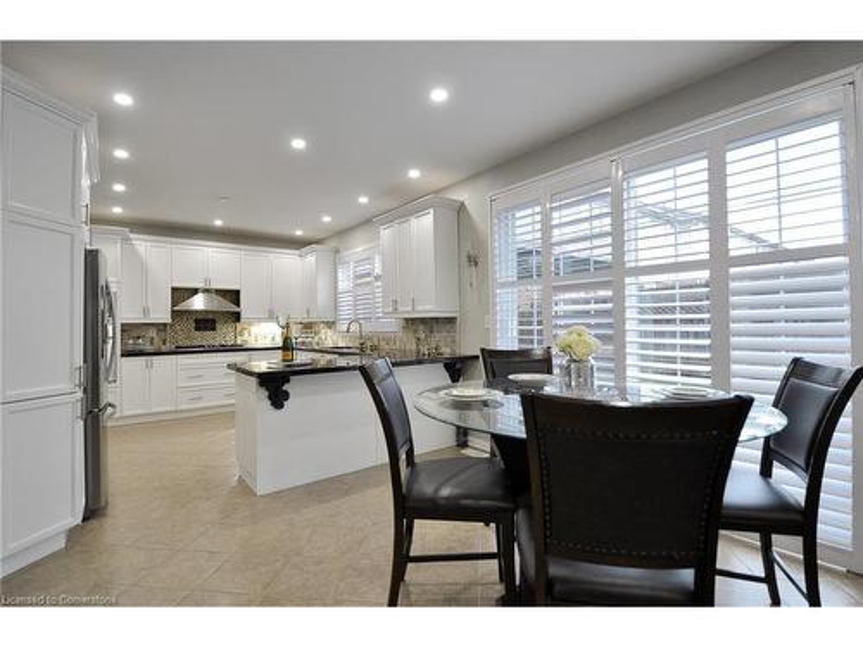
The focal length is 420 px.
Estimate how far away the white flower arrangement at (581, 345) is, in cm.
196.2
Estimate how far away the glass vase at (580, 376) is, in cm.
201.2
